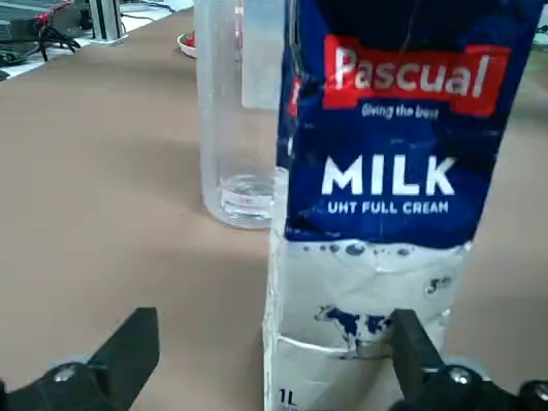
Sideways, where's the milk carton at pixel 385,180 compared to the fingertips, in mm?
That's 35 mm to the right.
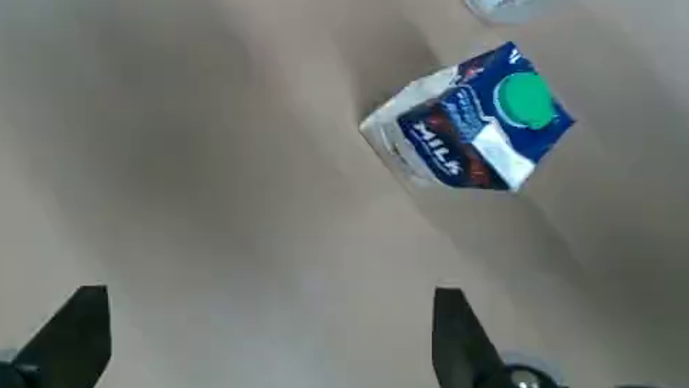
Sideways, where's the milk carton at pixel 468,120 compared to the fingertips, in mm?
That's 104 mm to the right.
